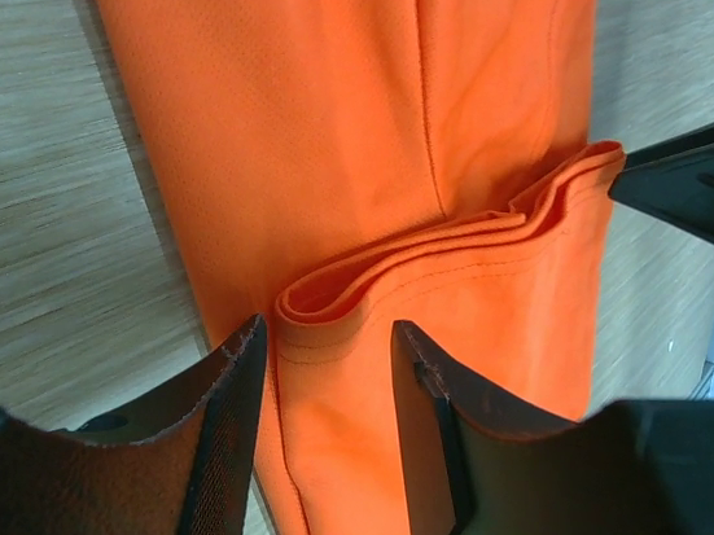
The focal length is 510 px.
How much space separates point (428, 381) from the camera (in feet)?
0.319

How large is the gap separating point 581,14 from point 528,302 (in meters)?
0.135

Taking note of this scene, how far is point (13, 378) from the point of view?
0.118 m

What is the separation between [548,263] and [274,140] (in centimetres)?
14.2

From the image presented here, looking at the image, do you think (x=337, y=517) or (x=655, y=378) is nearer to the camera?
(x=337, y=517)

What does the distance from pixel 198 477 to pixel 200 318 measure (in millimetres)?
82

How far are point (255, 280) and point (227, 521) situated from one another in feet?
0.245

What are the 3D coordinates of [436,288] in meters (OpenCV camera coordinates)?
(0.030, 0.008, 0.193)

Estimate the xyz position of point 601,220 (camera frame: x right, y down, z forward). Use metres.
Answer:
(0.130, -0.025, 0.273)

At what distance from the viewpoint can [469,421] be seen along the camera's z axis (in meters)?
0.074

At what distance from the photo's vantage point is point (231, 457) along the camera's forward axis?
95 mm

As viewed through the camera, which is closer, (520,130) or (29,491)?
(29,491)

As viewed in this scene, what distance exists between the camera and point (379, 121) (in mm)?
170

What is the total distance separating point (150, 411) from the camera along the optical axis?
0.080m

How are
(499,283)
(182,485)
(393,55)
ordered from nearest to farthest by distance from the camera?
(182,485)
(393,55)
(499,283)

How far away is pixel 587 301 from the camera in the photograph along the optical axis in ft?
0.979

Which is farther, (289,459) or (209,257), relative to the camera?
(289,459)

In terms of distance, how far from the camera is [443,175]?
197 mm

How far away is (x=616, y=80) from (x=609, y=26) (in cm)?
3.3

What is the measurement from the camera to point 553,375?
29.5cm

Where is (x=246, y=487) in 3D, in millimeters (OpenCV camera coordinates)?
(-25, 49, 113)

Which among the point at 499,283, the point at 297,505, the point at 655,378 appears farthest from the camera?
the point at 655,378

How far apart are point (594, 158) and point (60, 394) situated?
0.236 meters
